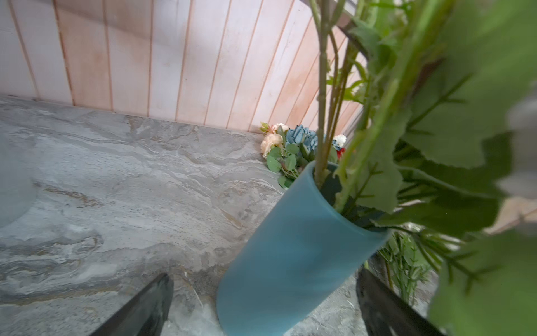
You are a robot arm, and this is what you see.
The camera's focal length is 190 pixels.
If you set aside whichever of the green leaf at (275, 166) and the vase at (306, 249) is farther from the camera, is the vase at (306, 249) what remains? yes
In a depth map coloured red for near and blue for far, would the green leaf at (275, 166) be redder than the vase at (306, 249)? no
